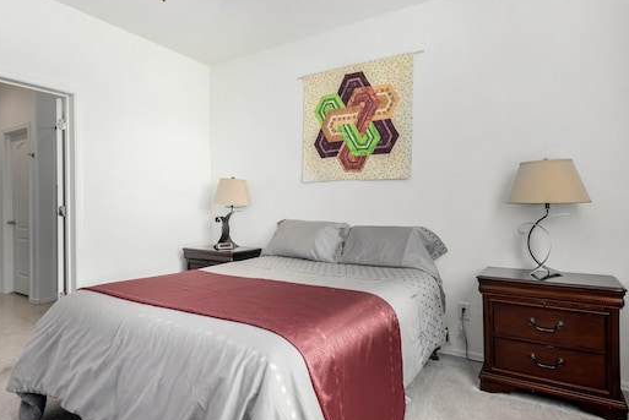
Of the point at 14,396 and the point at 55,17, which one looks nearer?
the point at 14,396

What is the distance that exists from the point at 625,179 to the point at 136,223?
3858 mm

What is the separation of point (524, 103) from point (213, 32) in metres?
2.70

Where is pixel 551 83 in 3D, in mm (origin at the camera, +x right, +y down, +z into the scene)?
(1584, -846, 2630)

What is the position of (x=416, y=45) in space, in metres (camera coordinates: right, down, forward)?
(0.81, -1.32, 3.14)

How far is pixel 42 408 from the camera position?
78.9 inches

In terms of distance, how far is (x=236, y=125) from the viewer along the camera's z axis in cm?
424

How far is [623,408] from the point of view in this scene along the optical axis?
6.56ft

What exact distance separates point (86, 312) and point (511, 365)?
2308mm

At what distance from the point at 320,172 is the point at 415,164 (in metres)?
0.89

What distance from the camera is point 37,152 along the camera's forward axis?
4.54 m

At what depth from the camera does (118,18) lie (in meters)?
3.40

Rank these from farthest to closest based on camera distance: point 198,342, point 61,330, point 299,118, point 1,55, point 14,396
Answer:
point 299,118, point 1,55, point 14,396, point 61,330, point 198,342

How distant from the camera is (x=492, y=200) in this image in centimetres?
281

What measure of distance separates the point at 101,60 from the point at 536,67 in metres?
3.48

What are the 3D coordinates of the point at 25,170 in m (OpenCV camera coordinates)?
(-3.51, -0.48, 4.79)

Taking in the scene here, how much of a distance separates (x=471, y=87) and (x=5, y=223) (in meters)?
5.63

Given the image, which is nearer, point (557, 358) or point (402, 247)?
point (557, 358)

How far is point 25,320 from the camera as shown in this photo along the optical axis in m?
3.84

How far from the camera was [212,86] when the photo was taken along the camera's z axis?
4473 mm

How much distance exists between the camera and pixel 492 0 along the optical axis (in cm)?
283

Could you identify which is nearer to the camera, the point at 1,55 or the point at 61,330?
the point at 61,330

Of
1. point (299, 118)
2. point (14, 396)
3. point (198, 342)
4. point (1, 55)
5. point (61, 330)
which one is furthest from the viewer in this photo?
point (299, 118)
